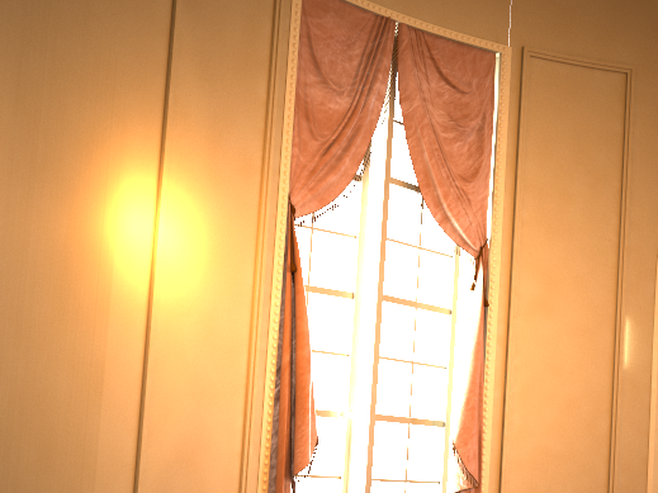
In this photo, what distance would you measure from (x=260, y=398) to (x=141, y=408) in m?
0.75

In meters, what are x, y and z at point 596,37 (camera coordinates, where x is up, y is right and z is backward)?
(1.18, 1.52, -6.50)

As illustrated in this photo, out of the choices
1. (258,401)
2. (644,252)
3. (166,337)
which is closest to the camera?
(166,337)

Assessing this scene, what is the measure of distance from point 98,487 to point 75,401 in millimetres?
365

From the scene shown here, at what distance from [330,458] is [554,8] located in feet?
9.30

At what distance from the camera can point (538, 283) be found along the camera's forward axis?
20.2ft

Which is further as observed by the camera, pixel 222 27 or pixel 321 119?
pixel 321 119

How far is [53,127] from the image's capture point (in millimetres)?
4107

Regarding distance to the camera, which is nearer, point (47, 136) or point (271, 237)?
point (47, 136)

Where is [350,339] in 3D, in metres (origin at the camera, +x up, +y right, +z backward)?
(-0.48, 0.11, -5.80)

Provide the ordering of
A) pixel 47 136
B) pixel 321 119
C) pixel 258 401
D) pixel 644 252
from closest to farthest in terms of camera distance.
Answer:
pixel 47 136, pixel 258 401, pixel 321 119, pixel 644 252

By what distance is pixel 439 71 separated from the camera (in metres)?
6.09

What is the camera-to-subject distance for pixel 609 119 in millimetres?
6432

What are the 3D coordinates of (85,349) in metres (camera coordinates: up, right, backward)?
(-0.39, -0.91, -4.25)

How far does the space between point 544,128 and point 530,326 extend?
111cm

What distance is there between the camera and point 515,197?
618cm

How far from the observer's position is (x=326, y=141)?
5532mm

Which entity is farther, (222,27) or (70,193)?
(222,27)

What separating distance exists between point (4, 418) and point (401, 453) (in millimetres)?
2573

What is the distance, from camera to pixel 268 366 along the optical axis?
5186mm

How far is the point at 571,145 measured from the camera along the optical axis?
635 centimetres

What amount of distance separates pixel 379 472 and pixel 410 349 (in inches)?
26.9

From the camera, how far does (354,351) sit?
19.0 ft
